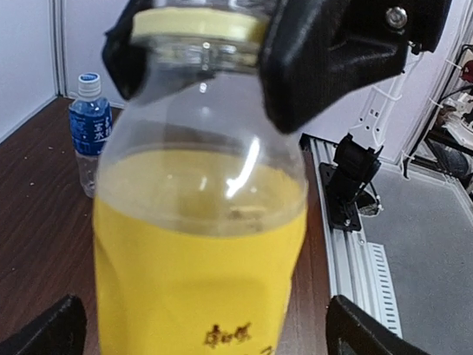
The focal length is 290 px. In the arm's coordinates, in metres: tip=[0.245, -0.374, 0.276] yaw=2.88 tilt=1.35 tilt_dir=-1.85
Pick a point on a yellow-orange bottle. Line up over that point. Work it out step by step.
Yellow-orange bottle: pixel (200, 220)
Going straight down, the gripper lands at: (205, 315)
Offset right in the image ≈ -0.009 m
Offset up in the image ≈ -0.015 m, after correcting for the viewing angle (in raw pixels, the point is above the landing spot)
Image right, in the arm's axes = (cos(yaw), sin(yaw)) = (cos(2.88), sin(2.88)) = (-0.966, 0.259)
Image up, in the arm's axes = (-sin(yaw), cos(yaw)) = (-0.259, -0.966)
Move = offset right × image right + offset up × image up = -0.009 × (-0.966, 0.259) + (-0.015) × (-0.259, -0.966) = (0.013, 0.012) m
New position = tip + move = (0.245, -0.374) + (0.013, 0.012) = (0.258, -0.362) m
Distance to move = √(0.013² + 0.012²) = 0.018 m
Lined up to begin with (within 0.02 m)? 0.018 < 0.02, so yes
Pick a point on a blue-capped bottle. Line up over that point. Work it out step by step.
Blue-capped bottle: pixel (89, 109)
Going straight down, the gripper lands at: (205, 315)
Offset right in the image ≈ -0.152 m
Offset up in the image ≈ 0.301 m
Image right, in the arm's axes = (cos(yaw), sin(yaw)) = (cos(2.88), sin(2.88)) = (-0.966, 0.259)
Image up, in the arm's axes = (-sin(yaw), cos(yaw)) = (-0.259, -0.966)
Move = offset right × image right + offset up × image up = -0.152 × (-0.966, 0.259) + 0.301 × (-0.259, -0.966) = (0.069, -0.330) m
New position = tip + move = (0.245, -0.374) + (0.069, -0.330) = (0.314, -0.704) m
Distance to move = √(0.069² + (-0.330)²) = 0.337 m
Lined up to begin with (within 0.02 m)? 0.337 ≥ 0.02, so no
